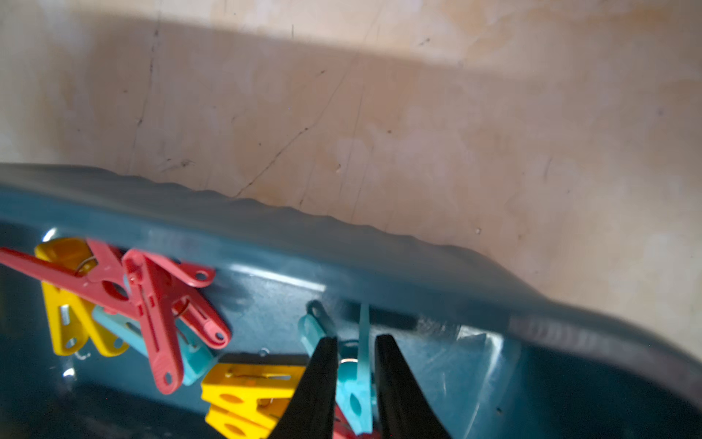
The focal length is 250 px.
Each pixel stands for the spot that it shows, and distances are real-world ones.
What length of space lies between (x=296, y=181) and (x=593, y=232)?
12.2 centimetres

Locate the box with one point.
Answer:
(342, 258)

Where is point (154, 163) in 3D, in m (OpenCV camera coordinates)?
(-0.089, -0.022, 0.110)

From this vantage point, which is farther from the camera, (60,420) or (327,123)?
(60,420)

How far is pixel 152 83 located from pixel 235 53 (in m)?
0.039

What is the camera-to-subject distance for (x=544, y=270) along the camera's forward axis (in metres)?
0.103

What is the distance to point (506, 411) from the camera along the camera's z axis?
10.8 centimetres

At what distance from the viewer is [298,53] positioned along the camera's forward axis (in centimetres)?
9.5

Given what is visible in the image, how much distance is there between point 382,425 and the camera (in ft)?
0.270

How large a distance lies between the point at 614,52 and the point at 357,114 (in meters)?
0.091

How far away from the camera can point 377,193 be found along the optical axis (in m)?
0.103

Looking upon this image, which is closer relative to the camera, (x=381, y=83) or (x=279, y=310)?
(x=381, y=83)

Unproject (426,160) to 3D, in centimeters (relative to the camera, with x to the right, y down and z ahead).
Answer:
(3.0, -2.1, 9.8)

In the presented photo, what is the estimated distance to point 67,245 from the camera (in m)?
0.111

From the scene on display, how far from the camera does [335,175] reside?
10.3 centimetres

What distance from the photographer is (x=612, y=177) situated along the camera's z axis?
9.3 cm

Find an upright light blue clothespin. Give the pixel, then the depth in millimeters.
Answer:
[355,388], 107 millimeters

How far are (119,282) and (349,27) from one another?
0.138 meters
